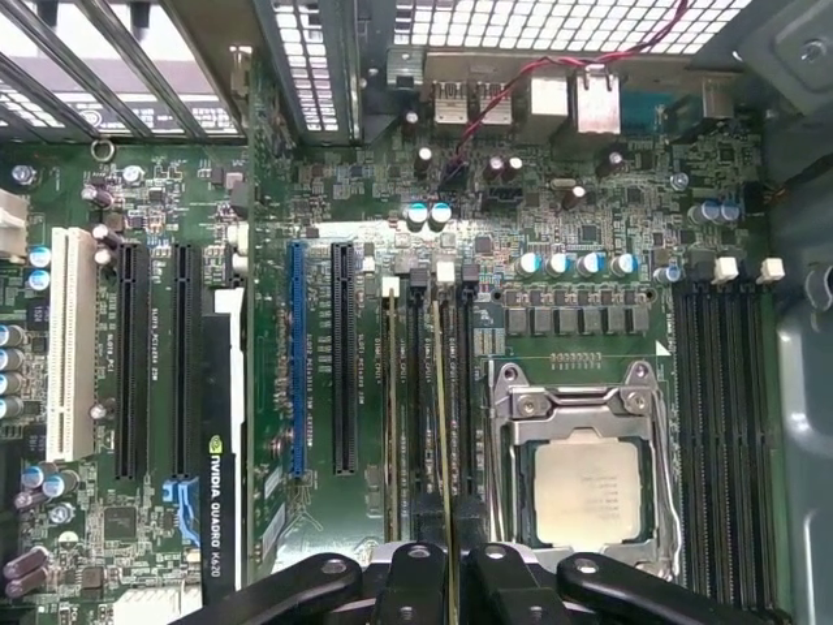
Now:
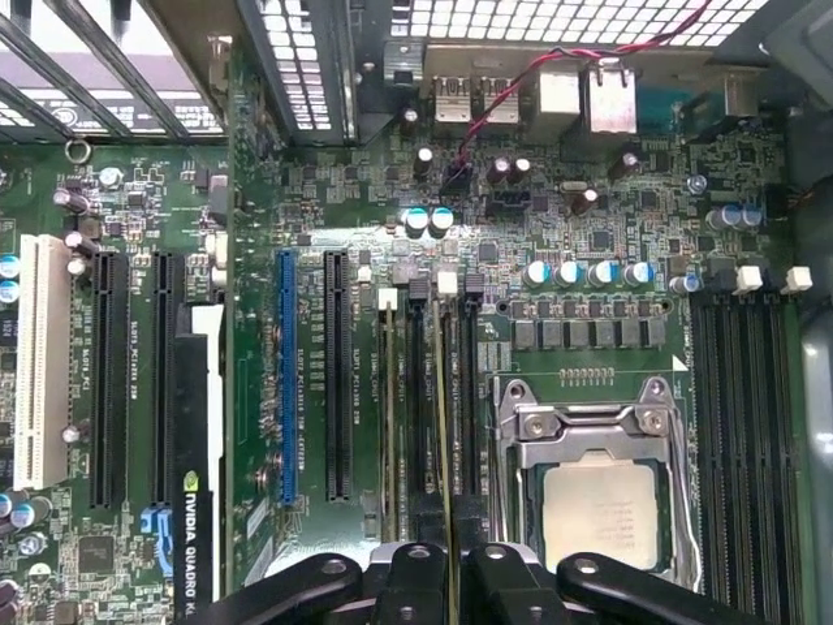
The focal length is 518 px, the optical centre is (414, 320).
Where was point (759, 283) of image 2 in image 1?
[735, 273]
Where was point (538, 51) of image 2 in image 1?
[528, 58]
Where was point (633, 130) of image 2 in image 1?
[617, 131]
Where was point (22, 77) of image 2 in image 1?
[56, 81]
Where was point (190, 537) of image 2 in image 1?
[215, 493]
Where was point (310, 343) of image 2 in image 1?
[318, 328]
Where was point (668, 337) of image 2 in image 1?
[651, 324]
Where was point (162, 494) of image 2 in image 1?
[181, 466]
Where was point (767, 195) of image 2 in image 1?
[745, 192]
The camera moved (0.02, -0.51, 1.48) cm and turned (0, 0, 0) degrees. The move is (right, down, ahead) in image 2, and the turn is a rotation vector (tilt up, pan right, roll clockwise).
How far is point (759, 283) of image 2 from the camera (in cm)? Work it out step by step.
Same point in image 1: (735, 273)
Lens distortion: small
Corrected for the turn = (735, 273) rotated by (0, 0, 0) degrees = (735, 273)
Disparity in x = 735 − 759 = -24 px
Pixels from centre = 735 − 414 = 321 px
Depth = (focal length × move right − pixels from centre × move ahead) ÷ disparity = (518 × 0.02 − 321 × 1.48) ÷ (-24) = (10.36 − 475.08) ÷ (-24) = -464.72 ÷ (-24) = 19.4 cm
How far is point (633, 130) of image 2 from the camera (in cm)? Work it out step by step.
Same point in image 1: (617, 131)
Lens distortion: small
Corrected for the turn = (617, 131) rotated by (0, 0, 0) degrees = (617, 131)
Disparity in x = 617 − 633 = -16 px
Pixels from centre = 617 − 414 = 203 px
Depth = (focal length × move right − pixels from centre × move ahead) ÷ disparity = (518 × 0.02 − 203 × 1.48) ÷ (-16) = (10.36 − 300.44) ÷ (-16) = -290.08 ÷ (-16) = 18.1 cm
